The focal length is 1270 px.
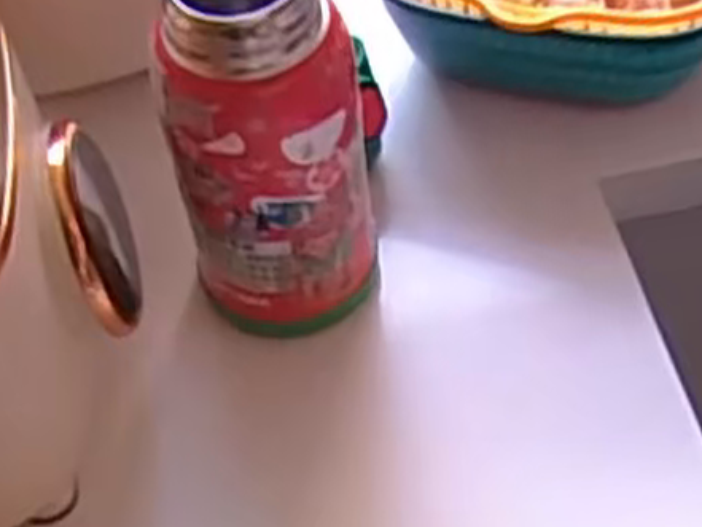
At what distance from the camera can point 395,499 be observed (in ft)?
2.15

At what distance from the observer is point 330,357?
0.62 meters

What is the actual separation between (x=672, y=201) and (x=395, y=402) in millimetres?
181

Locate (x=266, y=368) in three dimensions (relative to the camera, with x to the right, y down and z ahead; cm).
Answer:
(-4.2, 5.2, 63.0)

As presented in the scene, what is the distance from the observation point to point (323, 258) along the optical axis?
0.55 meters

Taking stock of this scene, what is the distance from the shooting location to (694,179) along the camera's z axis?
655 mm

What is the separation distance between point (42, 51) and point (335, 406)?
0.23 meters

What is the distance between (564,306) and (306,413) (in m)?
0.14

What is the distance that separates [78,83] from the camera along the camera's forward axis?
0.67 m

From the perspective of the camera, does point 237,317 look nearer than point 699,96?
Yes

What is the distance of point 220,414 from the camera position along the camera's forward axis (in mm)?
643

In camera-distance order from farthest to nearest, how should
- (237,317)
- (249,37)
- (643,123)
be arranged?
(643,123) → (237,317) → (249,37)

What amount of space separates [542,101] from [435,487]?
0.679 feet

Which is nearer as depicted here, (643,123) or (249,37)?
(249,37)

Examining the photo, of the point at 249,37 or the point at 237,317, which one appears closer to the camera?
the point at 249,37

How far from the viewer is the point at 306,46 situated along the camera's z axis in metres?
0.48

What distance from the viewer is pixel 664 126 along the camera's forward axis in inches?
25.83

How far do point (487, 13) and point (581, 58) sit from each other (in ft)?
0.16

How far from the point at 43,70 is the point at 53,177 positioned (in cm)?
16.4

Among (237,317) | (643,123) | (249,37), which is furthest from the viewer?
(643,123)

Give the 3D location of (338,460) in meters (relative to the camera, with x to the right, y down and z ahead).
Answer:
(-0.007, 0.101, 0.649)

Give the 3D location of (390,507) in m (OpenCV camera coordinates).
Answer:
(0.020, 0.126, 0.656)

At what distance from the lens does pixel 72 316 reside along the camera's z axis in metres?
0.50
